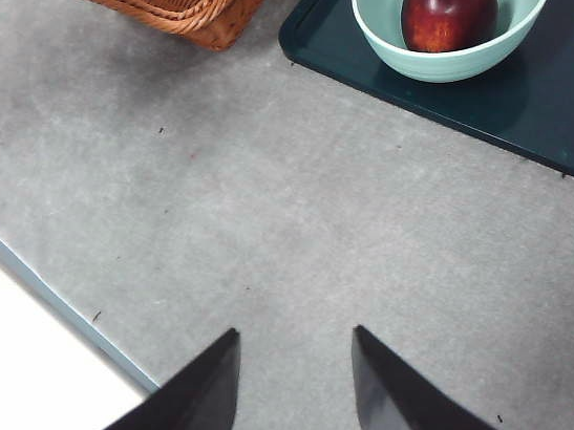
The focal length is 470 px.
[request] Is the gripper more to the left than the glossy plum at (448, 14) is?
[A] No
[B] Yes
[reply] B
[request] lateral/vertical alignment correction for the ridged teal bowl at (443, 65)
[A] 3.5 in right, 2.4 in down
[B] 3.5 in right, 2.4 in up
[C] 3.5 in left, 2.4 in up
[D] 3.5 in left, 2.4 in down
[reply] B
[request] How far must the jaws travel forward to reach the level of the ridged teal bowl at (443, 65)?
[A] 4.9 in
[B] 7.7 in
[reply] B
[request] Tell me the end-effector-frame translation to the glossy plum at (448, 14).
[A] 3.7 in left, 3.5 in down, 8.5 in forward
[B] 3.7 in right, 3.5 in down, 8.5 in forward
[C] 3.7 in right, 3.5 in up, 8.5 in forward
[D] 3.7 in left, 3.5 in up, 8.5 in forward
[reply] C
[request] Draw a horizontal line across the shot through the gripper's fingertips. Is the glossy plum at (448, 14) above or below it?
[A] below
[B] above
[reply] B
